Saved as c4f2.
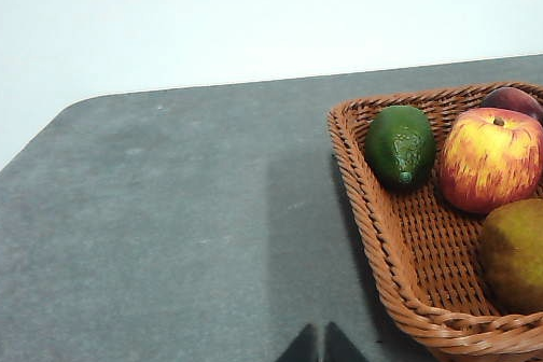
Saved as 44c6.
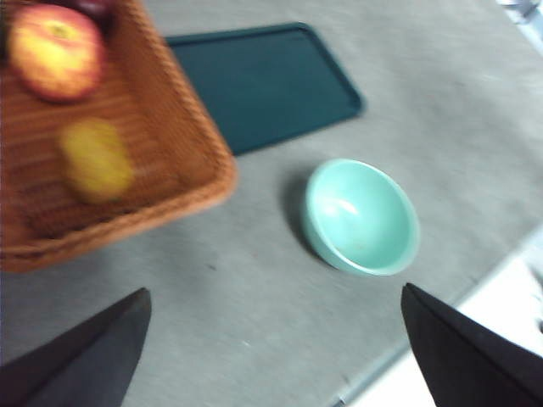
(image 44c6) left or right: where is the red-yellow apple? Left.
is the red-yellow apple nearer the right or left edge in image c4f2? Right.
